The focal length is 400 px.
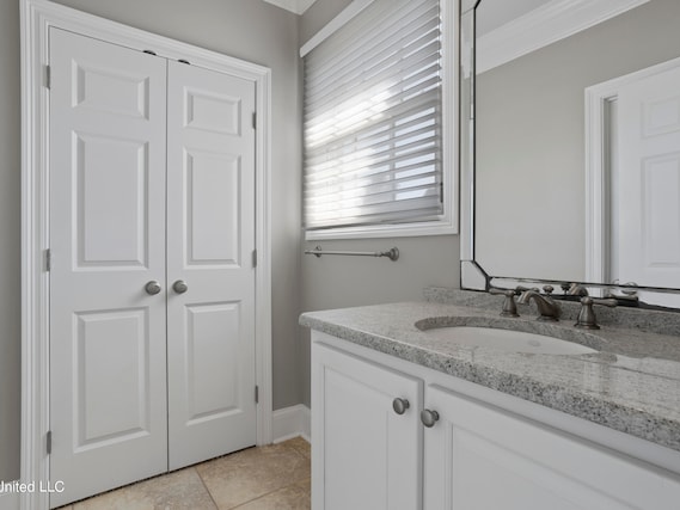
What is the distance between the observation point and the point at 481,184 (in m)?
1.38

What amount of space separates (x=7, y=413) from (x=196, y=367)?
736 millimetres

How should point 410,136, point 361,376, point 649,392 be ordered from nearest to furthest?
1. point 649,392
2. point 361,376
3. point 410,136

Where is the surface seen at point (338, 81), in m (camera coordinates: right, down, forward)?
(-0.01, -0.89, 2.05)

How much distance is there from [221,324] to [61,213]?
868 millimetres

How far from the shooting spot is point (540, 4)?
1.19m

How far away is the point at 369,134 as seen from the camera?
1836 mm

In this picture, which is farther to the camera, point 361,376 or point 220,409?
point 220,409

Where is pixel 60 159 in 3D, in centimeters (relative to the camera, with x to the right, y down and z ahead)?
(-117, -40, 167)

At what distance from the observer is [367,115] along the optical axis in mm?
1857

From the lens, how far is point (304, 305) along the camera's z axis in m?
2.37

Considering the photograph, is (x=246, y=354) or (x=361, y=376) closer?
(x=361, y=376)

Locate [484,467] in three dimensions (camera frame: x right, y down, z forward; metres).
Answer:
(0.26, 0.38, 0.71)

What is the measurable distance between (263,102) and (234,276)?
3.17 feet

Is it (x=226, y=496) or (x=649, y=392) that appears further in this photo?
(x=226, y=496)

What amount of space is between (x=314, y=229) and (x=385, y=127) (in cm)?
73

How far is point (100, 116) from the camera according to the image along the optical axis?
1755 millimetres

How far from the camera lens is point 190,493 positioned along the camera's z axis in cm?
176

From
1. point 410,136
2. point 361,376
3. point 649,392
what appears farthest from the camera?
point 410,136

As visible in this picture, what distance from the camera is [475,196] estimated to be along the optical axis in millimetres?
1397

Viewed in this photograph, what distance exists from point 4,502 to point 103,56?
6.18 ft

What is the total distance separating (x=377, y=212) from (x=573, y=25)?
959 millimetres

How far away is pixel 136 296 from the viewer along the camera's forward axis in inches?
72.9
